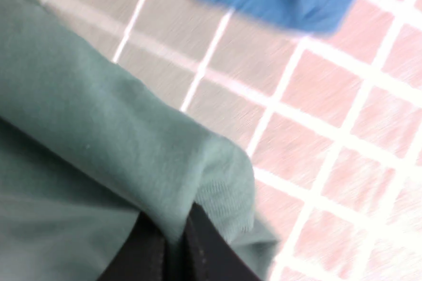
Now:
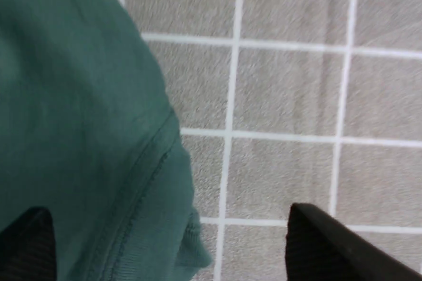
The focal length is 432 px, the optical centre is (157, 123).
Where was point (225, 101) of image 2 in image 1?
[322, 168]
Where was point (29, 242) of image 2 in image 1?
on the gripper
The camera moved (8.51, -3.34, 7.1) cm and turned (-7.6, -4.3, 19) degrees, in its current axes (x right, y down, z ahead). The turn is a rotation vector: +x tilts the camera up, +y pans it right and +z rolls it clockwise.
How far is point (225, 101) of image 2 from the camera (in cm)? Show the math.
Same point in image 1: (322, 168)
Lens distortion: small
Corrected for the turn = (322, 168) rotated by (7.6, 4.3, -19) degrees = (357, 48)
Disparity in x = 357 - 225 = 132 px
Pixels from centre = 357 - 157 = 200 px
Depth = (focal length * move right - pixels from centre * move ahead) / disparity = (432 * 8.51 - 200 * 7.1) / 132 = (3676.32 - 1420) / 132 = 2256.32 / 132 = 17.1 cm
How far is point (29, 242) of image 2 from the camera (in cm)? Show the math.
Same point in image 1: it moves with the camera, so can't triangulate
Depth by eye ≈ 9.6 cm
